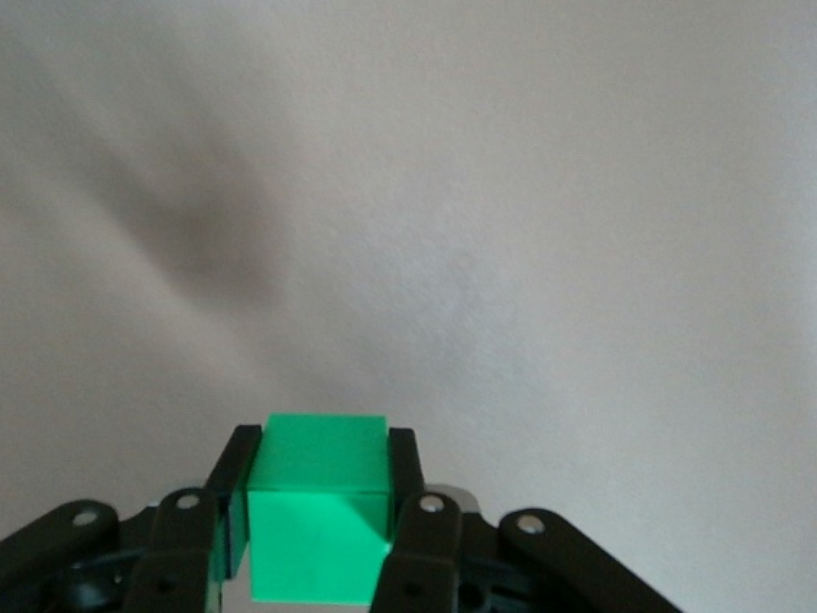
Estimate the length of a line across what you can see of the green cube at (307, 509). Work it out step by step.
True span ≈ 3.2 cm
Opposite edges: (249, 509), (389, 509)
Span in pixels = 389 − 249 = 140 px
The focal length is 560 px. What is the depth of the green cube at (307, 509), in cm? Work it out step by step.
Distance from the camera = focal length × true span ÷ span in pixels = 560 × 3.2 ÷ 140 = 12.8 cm
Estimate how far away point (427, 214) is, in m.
0.234
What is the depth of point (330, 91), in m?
0.207
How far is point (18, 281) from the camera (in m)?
0.209
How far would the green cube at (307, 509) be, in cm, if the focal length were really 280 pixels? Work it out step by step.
Distance from the camera = focal length × true span ÷ span in pixels = 280 × 3.2 ÷ 140 = 6.4 cm
